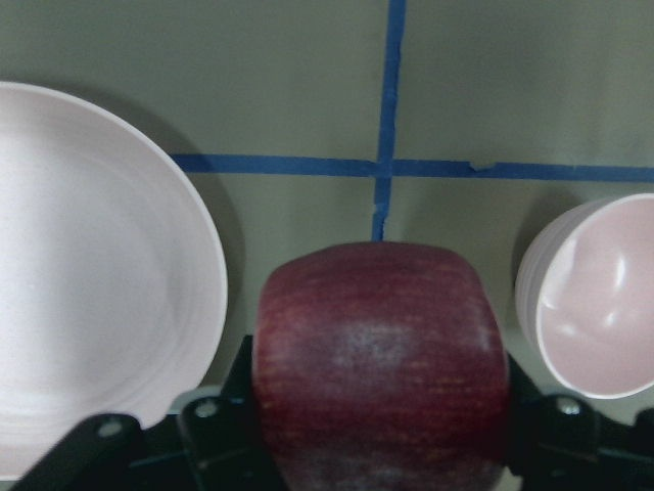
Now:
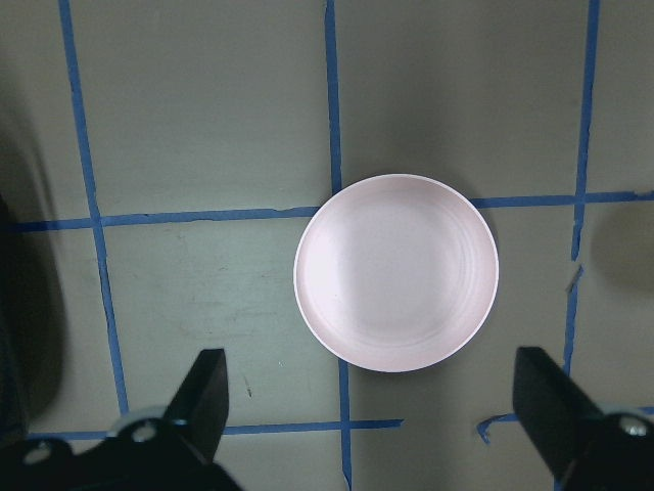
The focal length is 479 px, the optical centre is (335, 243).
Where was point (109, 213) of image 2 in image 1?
out of view
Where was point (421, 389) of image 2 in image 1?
out of view
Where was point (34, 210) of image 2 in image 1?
out of view
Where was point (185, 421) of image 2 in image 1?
on the gripper
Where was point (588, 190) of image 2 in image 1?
[397, 155]
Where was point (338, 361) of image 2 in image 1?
out of view
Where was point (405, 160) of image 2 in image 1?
[53, 66]
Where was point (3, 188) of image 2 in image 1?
out of view
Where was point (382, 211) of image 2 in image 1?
[7, 163]
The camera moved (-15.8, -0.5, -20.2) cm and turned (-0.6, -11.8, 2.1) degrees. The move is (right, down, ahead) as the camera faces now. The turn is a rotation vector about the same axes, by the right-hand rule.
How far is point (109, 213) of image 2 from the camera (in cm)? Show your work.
Same point in image 1: out of view, so can't triangulate
Depth ≈ 46.6 cm
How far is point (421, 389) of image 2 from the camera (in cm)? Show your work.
Same point in image 1: out of view, so can't triangulate
Depth ≈ 51.2 cm
